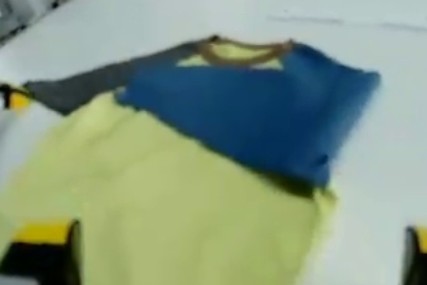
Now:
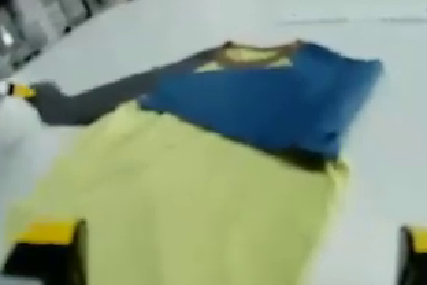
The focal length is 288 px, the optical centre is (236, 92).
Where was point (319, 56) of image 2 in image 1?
[312, 61]
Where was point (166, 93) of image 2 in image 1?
[145, 88]
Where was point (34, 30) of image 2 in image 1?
[22, 5]
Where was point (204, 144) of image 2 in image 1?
[184, 151]
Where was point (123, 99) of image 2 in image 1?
[101, 90]
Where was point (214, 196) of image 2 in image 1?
[192, 212]
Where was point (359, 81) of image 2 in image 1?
[354, 94]
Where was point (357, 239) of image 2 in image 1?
[342, 271]
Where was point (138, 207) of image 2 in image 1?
[112, 216]
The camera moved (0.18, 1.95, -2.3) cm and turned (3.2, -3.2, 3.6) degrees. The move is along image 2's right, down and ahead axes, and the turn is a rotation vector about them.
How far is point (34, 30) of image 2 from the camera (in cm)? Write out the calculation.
In image 1: (22, 5)
Lens distortion: too large to triangulate
Depth: about 454.9 cm
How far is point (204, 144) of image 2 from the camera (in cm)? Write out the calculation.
In image 1: (184, 151)
Lens distortion: small
With the camera's turn undone = (184, 151) rotated by (-3.2, 3.2, -3.6) degrees = (204, 170)
Parallax in y = 170 - 144 = 26 px
Pixels from centre = 170 - 92 = 78 px
Depth = (focal length * move down - pixels from centre * move ahead) / parallax = (288 * 1.95 - 78 * (-2.3)) / 26 = (561.6 - (-179.4)) / 26 = 741 / 26 = 28.5 cm
